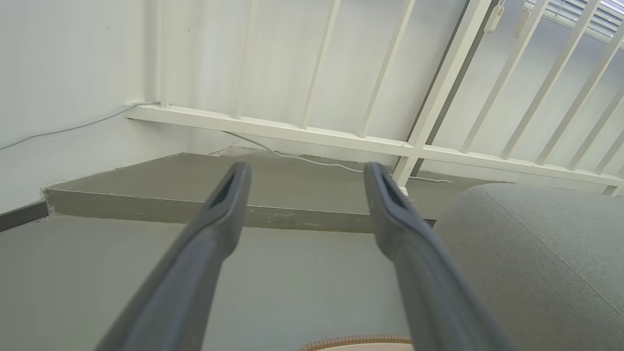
Comparing point <14, 247> with point <545, 91>, the nearer to the camera is point <14, 247>.
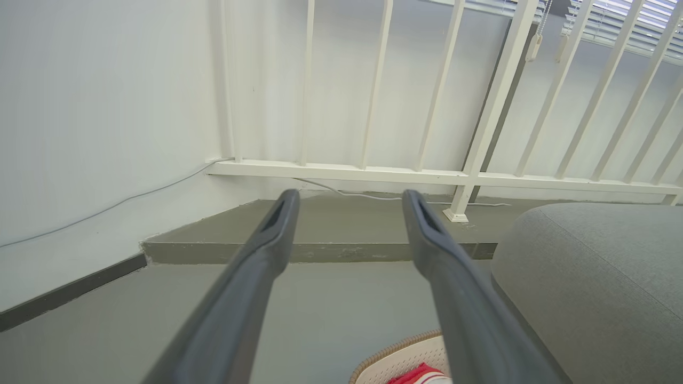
Comparing point <521, 198> with point <334, 206>, the nearer to the camera is point <334, 206>.
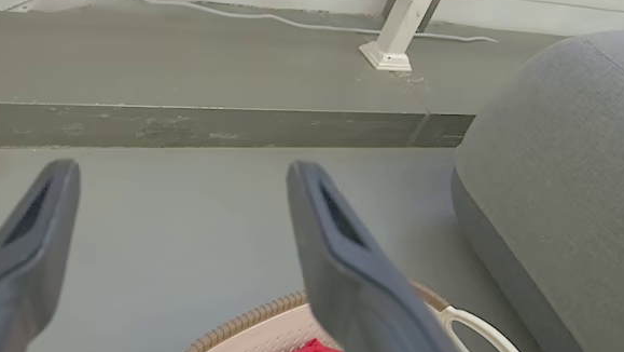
Comparing point <194, 35> with point <59, 122>, the nearer to the camera is point <59, 122>.
